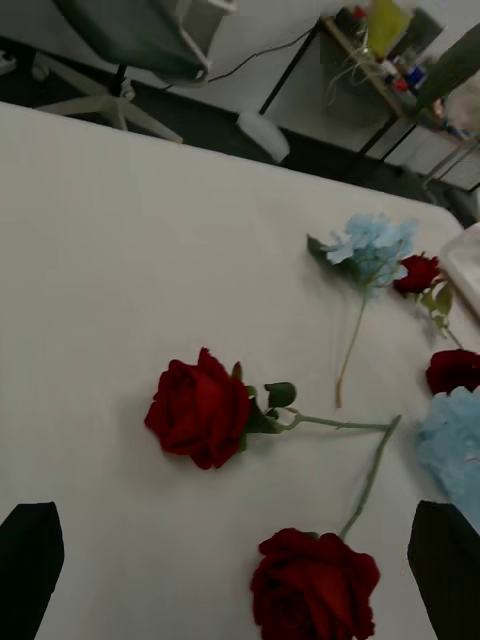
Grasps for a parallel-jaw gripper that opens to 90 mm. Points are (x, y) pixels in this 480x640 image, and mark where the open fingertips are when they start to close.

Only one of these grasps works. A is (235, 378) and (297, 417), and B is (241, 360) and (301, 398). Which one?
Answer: A

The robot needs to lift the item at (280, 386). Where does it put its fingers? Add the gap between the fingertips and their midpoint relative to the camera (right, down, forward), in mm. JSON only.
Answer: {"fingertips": [[260, 383], [273, 424]], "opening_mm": 42, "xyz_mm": [28, 79, 373]}

